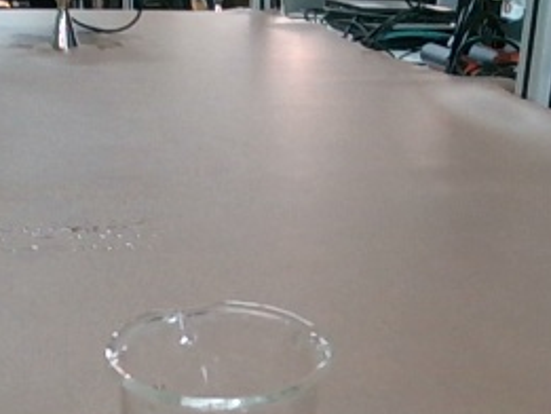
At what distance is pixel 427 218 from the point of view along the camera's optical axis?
466 mm

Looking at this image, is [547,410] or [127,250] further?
[127,250]

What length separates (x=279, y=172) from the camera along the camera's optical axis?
553mm

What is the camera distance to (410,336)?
1.059ft

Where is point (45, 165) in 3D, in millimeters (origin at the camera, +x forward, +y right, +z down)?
(552, -154, -27)

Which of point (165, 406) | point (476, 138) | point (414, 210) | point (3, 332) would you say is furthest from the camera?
point (476, 138)

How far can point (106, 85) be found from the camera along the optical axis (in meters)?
0.87

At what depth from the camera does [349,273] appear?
0.39 meters

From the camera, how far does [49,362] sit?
11.65 inches

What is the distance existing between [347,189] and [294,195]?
3.7 centimetres

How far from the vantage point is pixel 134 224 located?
44.3 centimetres

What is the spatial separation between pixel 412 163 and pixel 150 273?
10.62 inches

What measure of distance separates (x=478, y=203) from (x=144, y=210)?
0.20 m

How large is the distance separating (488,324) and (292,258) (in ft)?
0.35

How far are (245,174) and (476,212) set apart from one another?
0.15 m

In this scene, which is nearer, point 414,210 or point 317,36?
point 414,210

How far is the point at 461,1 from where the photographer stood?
1.31 meters

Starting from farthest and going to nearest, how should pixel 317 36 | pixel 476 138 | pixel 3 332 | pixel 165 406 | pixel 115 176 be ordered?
pixel 317 36 > pixel 476 138 > pixel 115 176 > pixel 3 332 > pixel 165 406

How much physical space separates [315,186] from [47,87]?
0.43 m

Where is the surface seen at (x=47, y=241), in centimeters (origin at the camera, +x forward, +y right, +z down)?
(41.4, -11.5, 1.8)

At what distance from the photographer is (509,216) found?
47.4 centimetres

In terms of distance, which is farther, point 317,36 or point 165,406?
point 317,36

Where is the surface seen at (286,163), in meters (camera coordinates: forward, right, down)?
(0.579, 0.007, -0.030)
